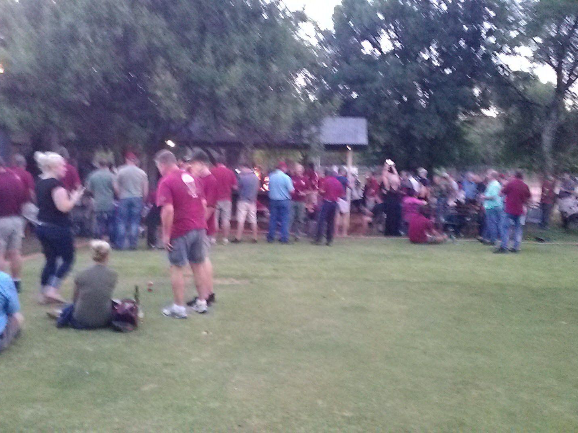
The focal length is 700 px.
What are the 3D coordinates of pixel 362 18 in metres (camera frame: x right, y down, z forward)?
(2.63, -7.11, 25.19)

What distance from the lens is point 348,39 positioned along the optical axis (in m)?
26.1

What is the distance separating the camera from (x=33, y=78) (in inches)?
604

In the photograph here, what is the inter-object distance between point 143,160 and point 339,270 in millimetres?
8304

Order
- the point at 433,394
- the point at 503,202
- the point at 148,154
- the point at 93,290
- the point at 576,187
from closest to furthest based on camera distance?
1. the point at 433,394
2. the point at 93,290
3. the point at 503,202
4. the point at 148,154
5. the point at 576,187

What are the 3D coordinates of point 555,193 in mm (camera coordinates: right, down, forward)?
(7999, -682, 21292)

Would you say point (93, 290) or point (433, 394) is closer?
point (433, 394)

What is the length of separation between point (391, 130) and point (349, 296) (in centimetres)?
1662

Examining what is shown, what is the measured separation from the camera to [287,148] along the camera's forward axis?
1977 cm

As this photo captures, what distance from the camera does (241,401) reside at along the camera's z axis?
17.2 feet

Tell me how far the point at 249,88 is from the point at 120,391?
1132cm

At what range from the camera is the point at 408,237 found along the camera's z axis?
1689 centimetres

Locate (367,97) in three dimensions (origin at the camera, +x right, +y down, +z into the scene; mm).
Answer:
(2754, -4181, 24720)

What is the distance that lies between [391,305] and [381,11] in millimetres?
18440

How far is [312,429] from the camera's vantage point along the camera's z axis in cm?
479

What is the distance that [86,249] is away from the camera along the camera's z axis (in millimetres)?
13396

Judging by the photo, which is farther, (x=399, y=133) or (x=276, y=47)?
(x=399, y=133)

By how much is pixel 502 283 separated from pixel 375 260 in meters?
2.70

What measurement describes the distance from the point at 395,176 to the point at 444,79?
847 centimetres

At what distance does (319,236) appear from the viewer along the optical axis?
1499cm

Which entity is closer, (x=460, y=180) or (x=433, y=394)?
(x=433, y=394)

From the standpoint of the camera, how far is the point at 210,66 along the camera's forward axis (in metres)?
15.5

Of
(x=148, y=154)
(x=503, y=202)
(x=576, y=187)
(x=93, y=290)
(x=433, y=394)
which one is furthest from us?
(x=576, y=187)
